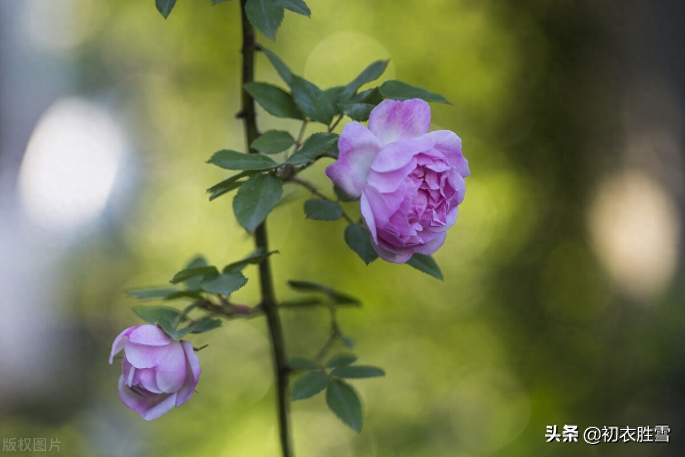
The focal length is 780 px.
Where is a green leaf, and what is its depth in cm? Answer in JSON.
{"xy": [409, 92], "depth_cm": 32.1}
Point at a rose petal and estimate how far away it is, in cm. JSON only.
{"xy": [353, 158], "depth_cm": 28.8}
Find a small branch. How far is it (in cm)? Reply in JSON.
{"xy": [317, 194], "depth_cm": 34.2}
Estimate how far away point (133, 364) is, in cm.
30.1
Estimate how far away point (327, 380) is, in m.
0.385
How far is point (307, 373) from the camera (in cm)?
38.6
